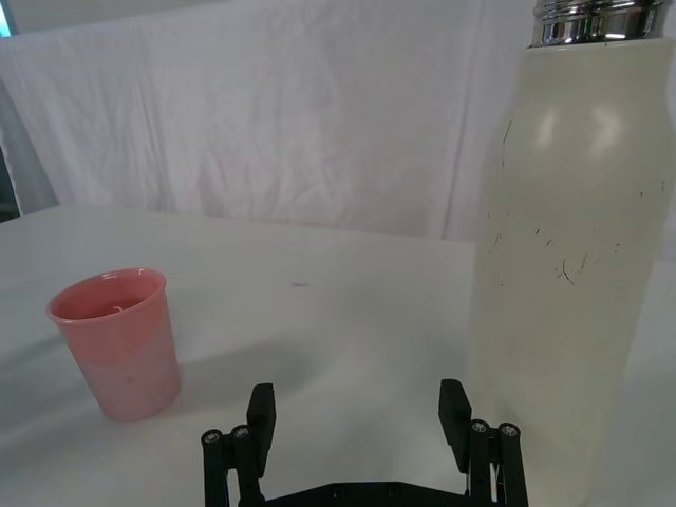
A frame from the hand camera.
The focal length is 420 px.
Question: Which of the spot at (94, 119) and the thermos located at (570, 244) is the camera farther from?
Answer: The spot at (94, 119)

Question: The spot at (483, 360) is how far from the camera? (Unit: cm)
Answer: 18.7 centimeters

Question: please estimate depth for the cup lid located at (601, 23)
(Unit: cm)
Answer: 12.8 centimeters

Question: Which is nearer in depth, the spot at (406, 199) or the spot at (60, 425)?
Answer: The spot at (60, 425)

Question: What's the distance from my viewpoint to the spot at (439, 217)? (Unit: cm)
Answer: 57.6 centimeters

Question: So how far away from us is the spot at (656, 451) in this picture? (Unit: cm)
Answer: 22.6 centimeters

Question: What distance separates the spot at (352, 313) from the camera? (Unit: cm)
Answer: 37.9 centimeters

